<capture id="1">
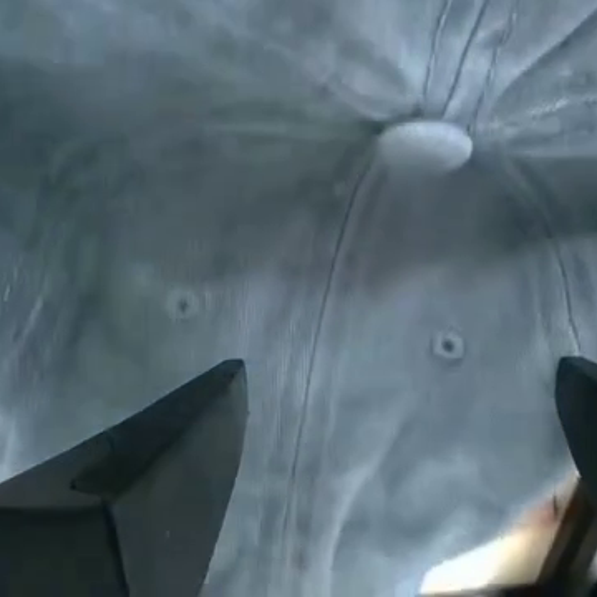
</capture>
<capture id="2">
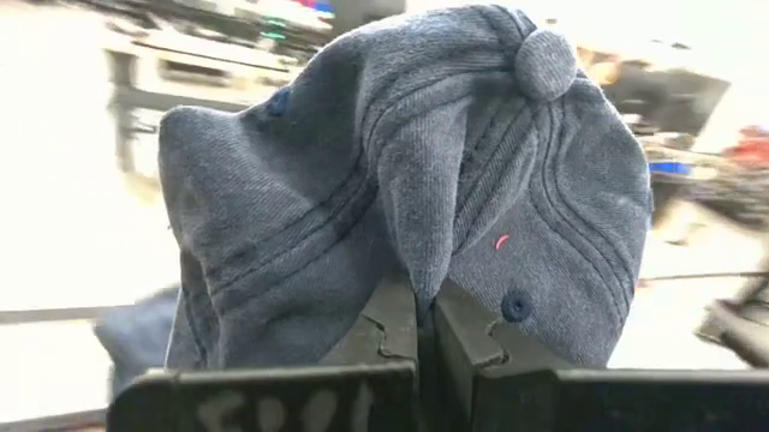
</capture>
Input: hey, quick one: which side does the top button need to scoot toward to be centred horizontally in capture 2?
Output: Left.
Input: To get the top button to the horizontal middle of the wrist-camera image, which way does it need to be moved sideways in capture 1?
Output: Left.
